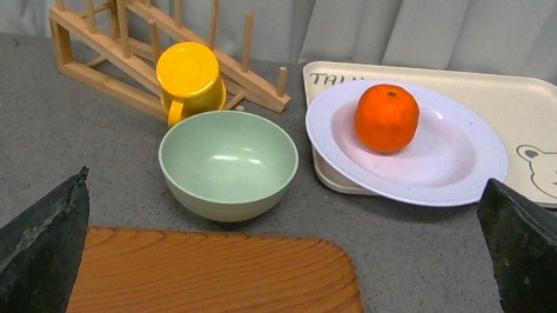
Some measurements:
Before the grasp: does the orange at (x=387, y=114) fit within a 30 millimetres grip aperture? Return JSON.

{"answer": false}

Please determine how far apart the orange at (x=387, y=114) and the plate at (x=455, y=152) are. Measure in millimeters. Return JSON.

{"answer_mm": 121}

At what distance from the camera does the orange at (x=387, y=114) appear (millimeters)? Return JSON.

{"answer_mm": 525}

